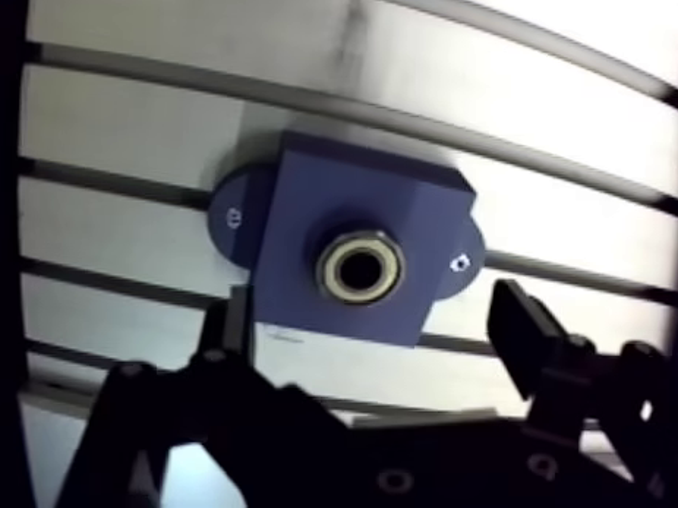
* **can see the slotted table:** Yes
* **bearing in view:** Yes
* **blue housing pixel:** (318, 199)
